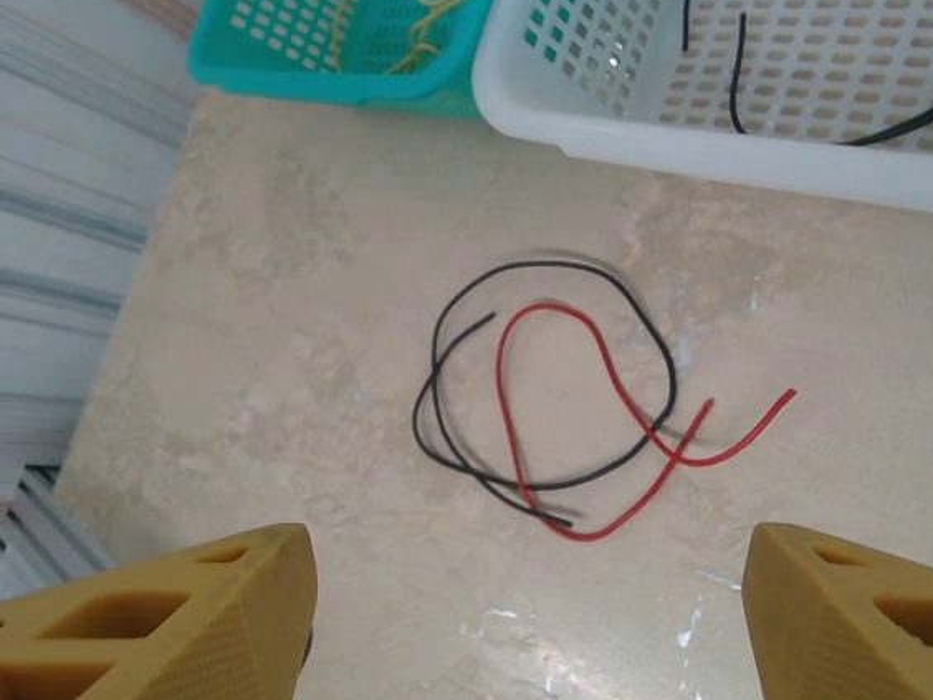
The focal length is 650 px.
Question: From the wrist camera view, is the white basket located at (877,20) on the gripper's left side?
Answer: No

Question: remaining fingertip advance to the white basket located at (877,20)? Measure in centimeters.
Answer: 27.0

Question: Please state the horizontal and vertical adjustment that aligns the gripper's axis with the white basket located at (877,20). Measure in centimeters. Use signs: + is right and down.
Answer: 16.3, -6.1

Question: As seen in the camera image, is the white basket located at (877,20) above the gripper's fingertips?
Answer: Yes

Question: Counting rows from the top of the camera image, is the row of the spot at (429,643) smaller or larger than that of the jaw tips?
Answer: Larger

